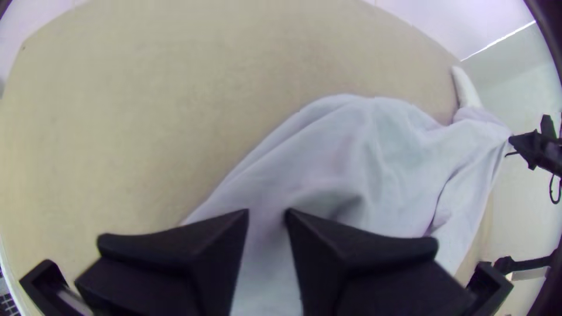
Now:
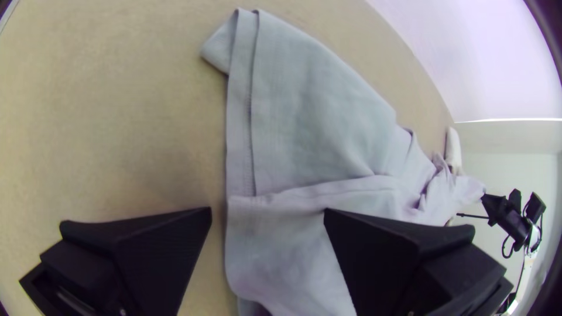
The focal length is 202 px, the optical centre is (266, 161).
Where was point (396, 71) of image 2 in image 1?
[343, 33]
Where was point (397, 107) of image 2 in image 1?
[357, 74]
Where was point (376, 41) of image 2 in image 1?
[302, 13]
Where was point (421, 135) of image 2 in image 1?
[413, 91]
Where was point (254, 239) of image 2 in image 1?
hidden
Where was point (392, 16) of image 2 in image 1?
out of view
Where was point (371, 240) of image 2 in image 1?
on the gripper
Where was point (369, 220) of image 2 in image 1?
on the gripper
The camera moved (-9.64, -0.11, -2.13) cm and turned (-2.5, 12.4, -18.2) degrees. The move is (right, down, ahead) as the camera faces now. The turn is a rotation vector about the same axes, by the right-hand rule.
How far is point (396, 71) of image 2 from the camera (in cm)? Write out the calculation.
In image 1: (343, 33)
Lens distortion: too large to triangulate
Estimated depth ≈ 23.5 cm
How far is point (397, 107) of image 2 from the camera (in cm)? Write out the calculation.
In image 1: (357, 74)
Lens distortion: too large to triangulate
Estimated depth ≈ 22.9 cm
